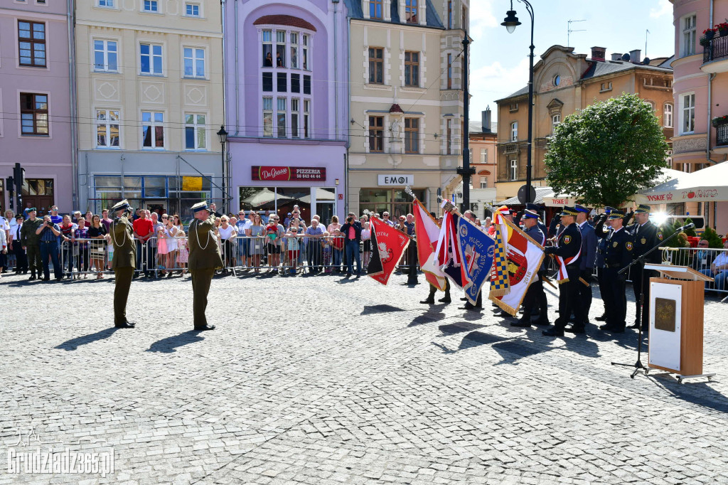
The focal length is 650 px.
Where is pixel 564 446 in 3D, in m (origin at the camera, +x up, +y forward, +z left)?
(-1.66, 5.29, -1.63)

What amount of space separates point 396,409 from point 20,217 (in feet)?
60.9

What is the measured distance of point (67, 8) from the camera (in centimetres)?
3098

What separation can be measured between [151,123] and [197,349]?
85.6 ft

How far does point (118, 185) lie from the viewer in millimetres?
31672

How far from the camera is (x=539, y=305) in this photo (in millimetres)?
11133

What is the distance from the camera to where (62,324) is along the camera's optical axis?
10703 mm

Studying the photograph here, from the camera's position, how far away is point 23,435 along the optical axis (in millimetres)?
5422

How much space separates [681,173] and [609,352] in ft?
37.7

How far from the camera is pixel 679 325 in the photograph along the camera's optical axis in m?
7.29

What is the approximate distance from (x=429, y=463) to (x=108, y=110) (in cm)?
3104

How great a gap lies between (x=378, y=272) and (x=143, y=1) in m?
24.0

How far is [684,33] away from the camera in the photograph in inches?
1138

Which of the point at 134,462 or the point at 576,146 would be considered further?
the point at 576,146

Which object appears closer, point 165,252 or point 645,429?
point 645,429

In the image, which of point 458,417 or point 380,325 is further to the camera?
point 380,325

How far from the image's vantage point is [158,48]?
32656 mm

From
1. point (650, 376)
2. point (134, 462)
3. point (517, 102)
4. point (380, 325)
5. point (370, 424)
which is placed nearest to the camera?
point (134, 462)

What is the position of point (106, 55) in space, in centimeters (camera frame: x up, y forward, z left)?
(917, 3177, 1262)

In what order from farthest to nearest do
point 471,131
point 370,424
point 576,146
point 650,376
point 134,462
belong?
1. point 471,131
2. point 576,146
3. point 650,376
4. point 370,424
5. point 134,462

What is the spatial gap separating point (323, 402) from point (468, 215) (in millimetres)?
10538

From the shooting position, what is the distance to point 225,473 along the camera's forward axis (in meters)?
4.71

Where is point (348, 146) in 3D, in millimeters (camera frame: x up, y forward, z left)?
(5325, 36125, 851)
